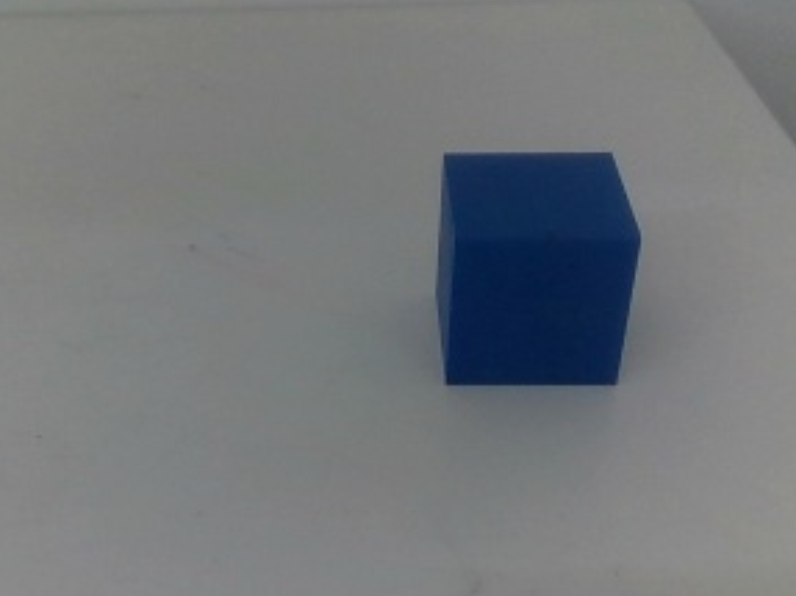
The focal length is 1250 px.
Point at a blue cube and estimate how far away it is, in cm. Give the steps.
Pixel: (536, 264)
Edge pixels: (539, 153), (539, 383)
Apparent size = 383 - 153 = 230 px
True size ≈ 6.9 cm
Depth = focal length * true size / apparent size = 1250 * 6.9 / 230 = 37.5 cm
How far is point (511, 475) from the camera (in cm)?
34.1
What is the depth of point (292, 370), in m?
0.379
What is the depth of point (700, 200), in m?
0.456
